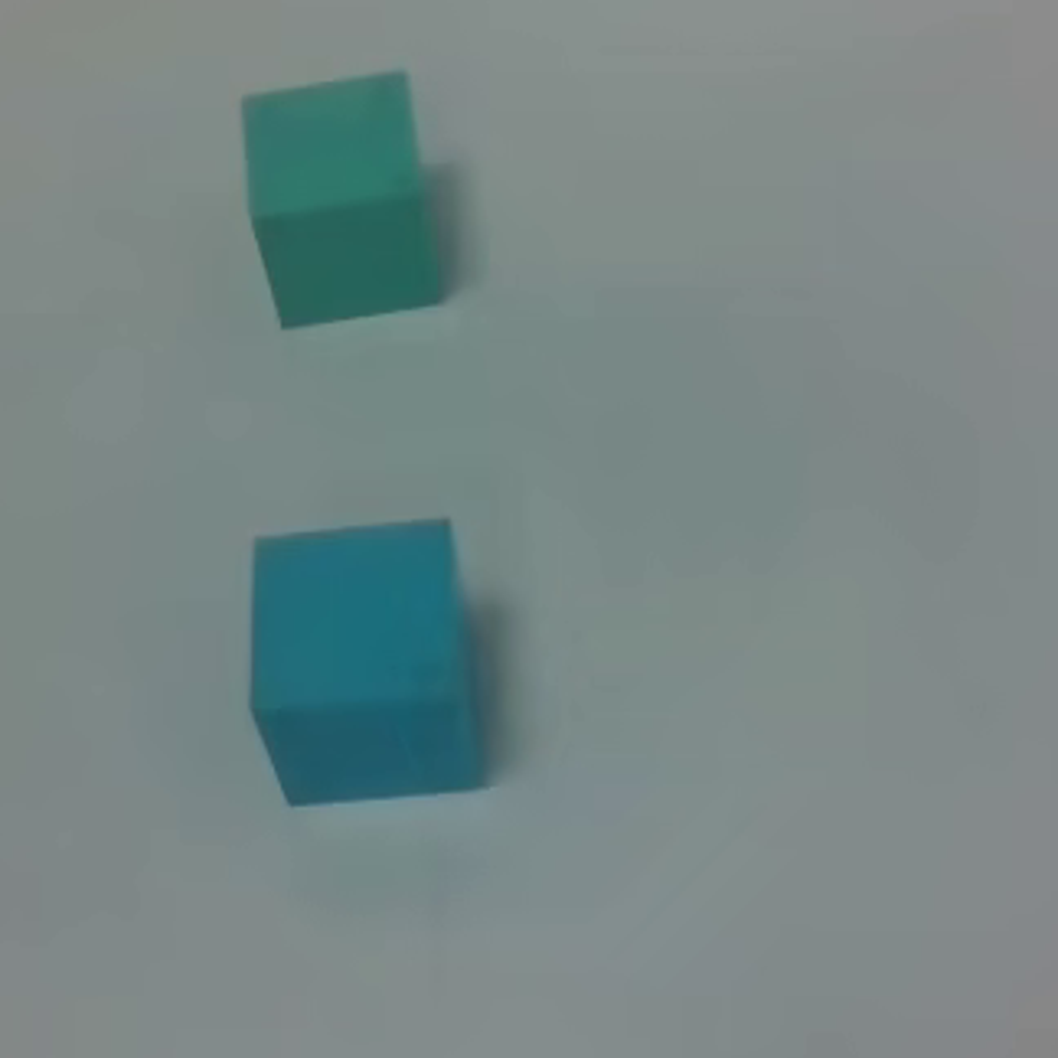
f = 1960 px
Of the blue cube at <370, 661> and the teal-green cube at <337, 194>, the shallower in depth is the blue cube.
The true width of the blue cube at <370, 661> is 42 millimetres.
